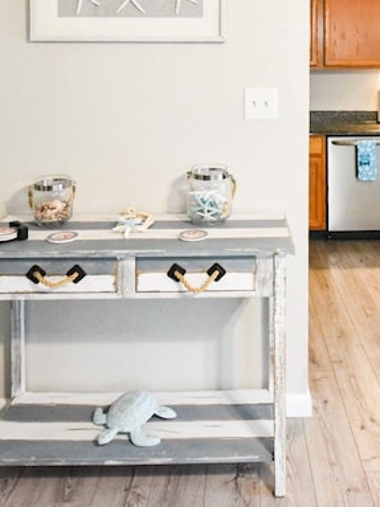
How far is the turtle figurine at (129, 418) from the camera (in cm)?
269.3
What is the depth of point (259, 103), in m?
3.000
